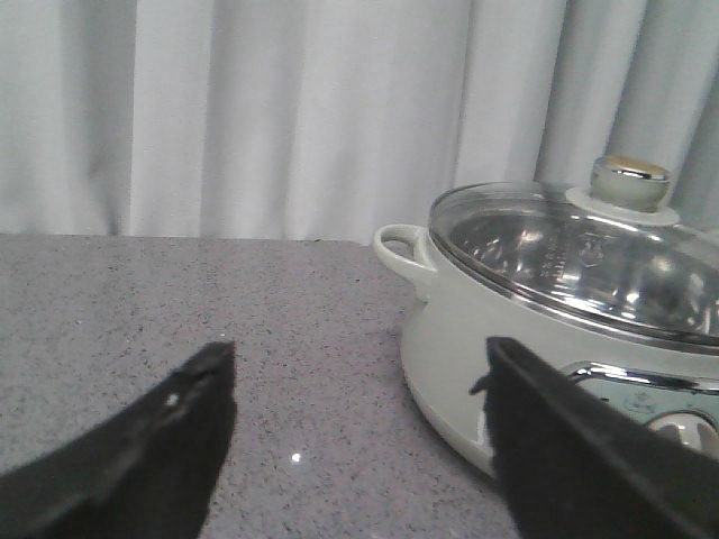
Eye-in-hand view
### Which object lies further away from the lens, pixel (x=291, y=158) or the round knob @ (x=629, y=181)? Reply in plain English.
Farther: pixel (x=291, y=158)

### What's the depth to pixel (x=628, y=21)? Reply in plain English.
Depth: 0.632 metres.

### Does pixel (x=151, y=201) lie beyond 0.4 metres of the camera? Yes or no?
Yes.

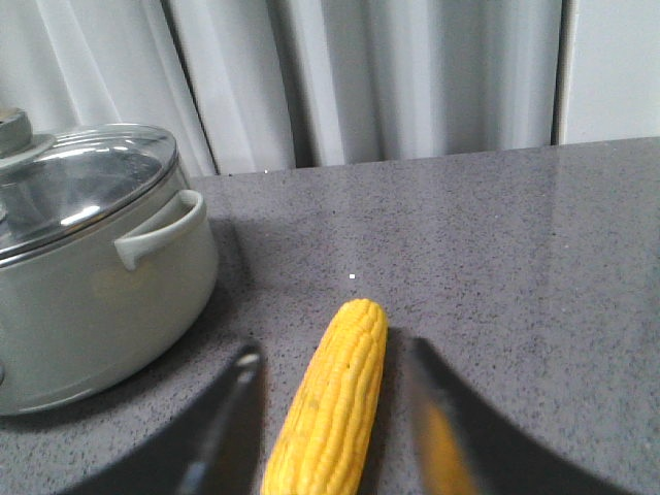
### Which object lies further away from the lens, the corn @ (x=335, y=407) or pixel (x=297, y=244)? Reply in plain English.
Farther: pixel (x=297, y=244)

### What's the depth to pixel (x=558, y=52)? Reply in plain English.
Depth: 0.600 metres.

### Does pixel (x=236, y=153) lie beyond 1 metre of the camera? Yes or no?
No.

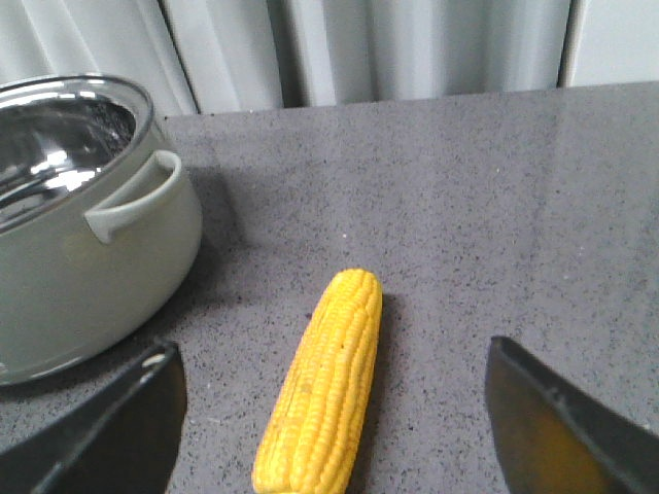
### Which object lies further away from the lens, the corn @ (x=325, y=386) or pixel (x=178, y=427)? Reply in plain English.
Farther: the corn @ (x=325, y=386)

### What's the depth to pixel (x=617, y=382)? Reply in plain English.
Depth: 0.308 metres.

### Does pixel (x=396, y=16) lie beyond 1.4 metres of the camera? Yes or no?
No.

